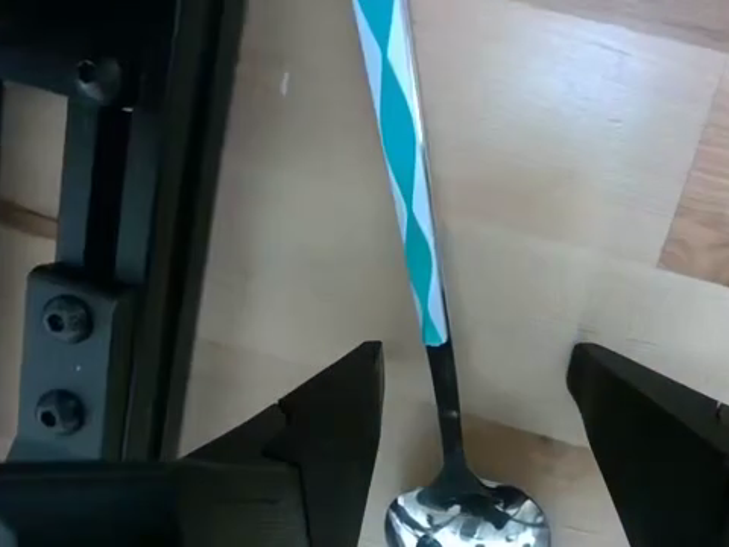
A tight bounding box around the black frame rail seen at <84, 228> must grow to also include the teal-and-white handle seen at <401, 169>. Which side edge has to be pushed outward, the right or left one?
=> right
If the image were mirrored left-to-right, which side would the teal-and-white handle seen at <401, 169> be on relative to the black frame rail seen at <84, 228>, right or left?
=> left
